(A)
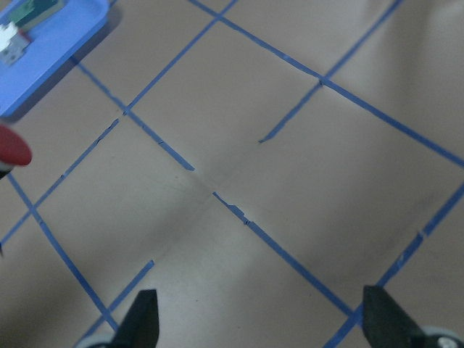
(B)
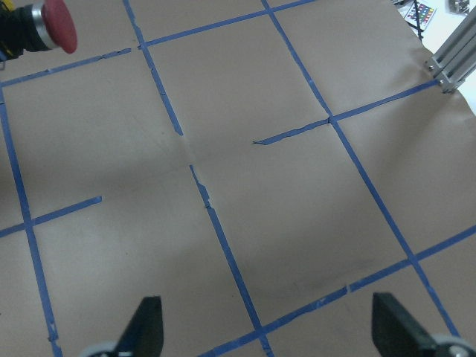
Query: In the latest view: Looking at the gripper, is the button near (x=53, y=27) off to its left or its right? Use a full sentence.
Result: To line up with the button near (x=53, y=27), the gripper must shift left.
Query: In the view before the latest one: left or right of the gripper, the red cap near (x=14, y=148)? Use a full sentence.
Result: The lateral correction needed for the red cap near (x=14, y=148) is to the left.
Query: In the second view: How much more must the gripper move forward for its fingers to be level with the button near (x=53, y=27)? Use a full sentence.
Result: The along-axis distance from the fingertips to the button near (x=53, y=27) works out to 85 mm.
